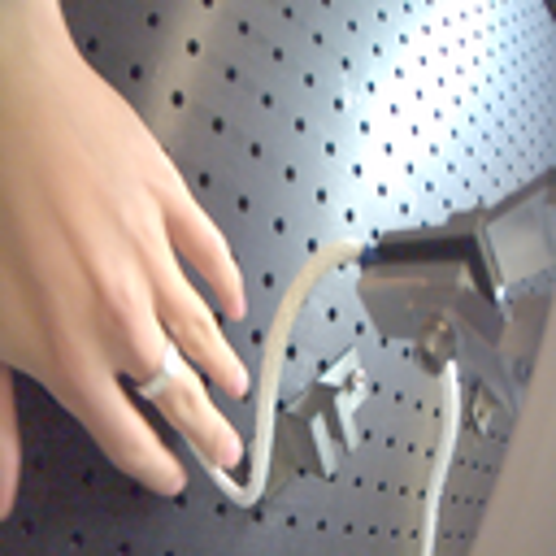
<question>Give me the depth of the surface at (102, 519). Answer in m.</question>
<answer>0.198 meters</answer>
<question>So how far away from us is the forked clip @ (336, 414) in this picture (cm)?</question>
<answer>24.9 centimeters</answer>
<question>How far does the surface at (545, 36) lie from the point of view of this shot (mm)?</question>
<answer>508 millimeters</answer>
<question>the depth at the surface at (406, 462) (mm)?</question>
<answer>322 millimeters</answer>
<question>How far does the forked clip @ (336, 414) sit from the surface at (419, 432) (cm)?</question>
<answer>11.4 centimeters</answer>
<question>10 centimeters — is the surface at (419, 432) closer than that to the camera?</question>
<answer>No</answer>
